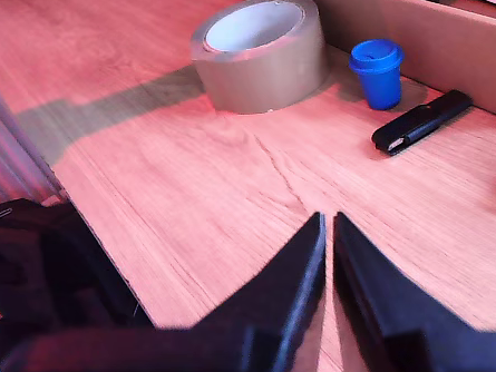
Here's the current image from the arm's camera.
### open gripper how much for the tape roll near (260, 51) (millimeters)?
~101 millimeters.

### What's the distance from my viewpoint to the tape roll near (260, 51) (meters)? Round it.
~0.37 meters.

